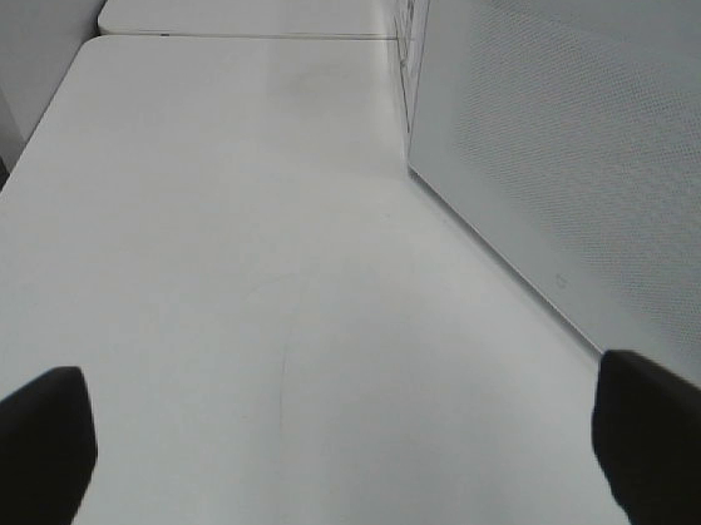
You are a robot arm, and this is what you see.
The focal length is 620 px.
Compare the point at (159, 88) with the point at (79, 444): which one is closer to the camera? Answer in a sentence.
Comparing how far the point at (159, 88) and the point at (79, 444) are from the camera, the nearer is the point at (79, 444).

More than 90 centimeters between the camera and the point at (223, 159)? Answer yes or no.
No

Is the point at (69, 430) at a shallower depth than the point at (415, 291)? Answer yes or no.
Yes

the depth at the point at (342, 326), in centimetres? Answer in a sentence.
Seen from the camera, the point at (342, 326) lies at a depth of 44.3 centimeters.

